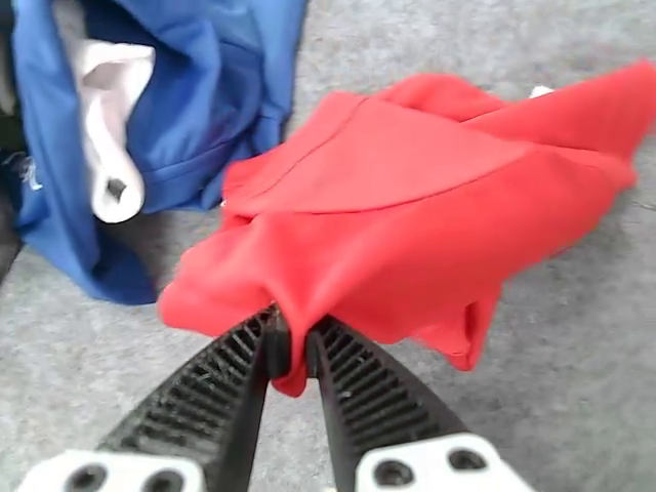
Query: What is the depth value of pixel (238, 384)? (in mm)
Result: 98 millimeters
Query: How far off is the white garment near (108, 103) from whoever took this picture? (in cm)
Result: 21.8 centimeters
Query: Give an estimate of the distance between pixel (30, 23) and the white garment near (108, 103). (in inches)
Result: 1.7 inches
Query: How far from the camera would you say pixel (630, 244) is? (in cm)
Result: 24.2 centimeters
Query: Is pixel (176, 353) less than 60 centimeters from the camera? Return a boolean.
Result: true
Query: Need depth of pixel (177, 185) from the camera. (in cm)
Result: 24.7 centimeters
